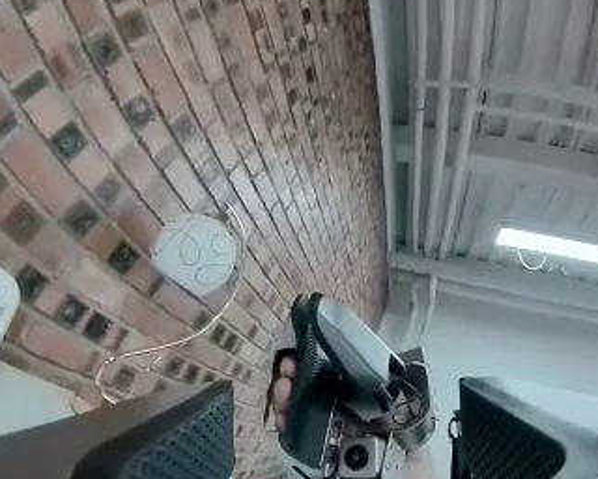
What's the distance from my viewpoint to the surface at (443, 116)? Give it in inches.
56.2 inches.
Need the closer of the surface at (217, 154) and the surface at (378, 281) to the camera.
The surface at (217, 154).
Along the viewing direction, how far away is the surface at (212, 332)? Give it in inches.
27.5 inches.
